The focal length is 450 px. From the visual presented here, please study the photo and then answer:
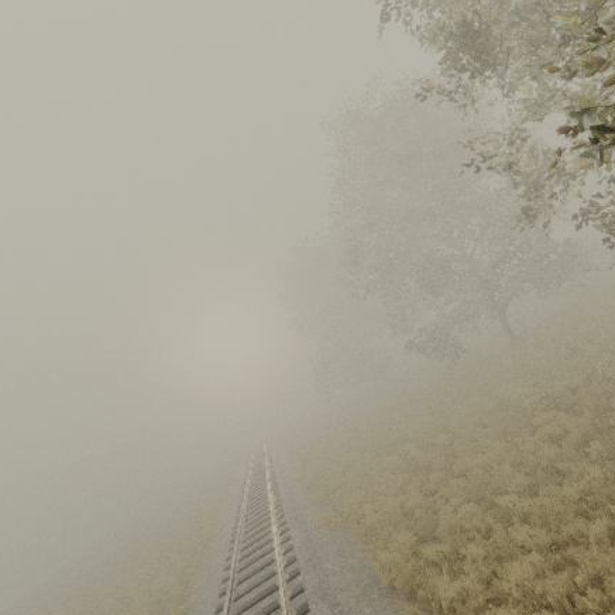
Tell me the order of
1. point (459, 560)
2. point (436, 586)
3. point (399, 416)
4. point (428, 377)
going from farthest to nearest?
point (428, 377)
point (399, 416)
point (459, 560)
point (436, 586)

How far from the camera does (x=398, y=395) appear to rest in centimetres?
3323

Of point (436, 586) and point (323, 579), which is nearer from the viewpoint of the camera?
point (436, 586)

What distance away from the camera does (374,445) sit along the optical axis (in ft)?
73.6

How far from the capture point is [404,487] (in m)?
14.4

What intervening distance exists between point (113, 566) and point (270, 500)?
17267 millimetres

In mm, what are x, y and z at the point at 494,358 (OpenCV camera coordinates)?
(10982, 3059, 26429)

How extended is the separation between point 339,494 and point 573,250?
21.4m

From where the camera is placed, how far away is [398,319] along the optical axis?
1201 inches

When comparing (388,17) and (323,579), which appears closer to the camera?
(388,17)

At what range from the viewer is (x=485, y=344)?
34.0 m

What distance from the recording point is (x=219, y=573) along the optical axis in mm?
15309

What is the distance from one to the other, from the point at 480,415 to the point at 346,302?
1122 inches

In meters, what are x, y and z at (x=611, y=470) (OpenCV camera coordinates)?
(6.11, 3.28, 9.00)

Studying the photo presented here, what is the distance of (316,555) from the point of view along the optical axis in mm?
12369

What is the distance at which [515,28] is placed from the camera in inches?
350

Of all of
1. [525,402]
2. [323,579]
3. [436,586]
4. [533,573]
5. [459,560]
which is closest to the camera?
[533,573]

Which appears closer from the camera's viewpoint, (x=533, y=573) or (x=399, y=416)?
(x=533, y=573)
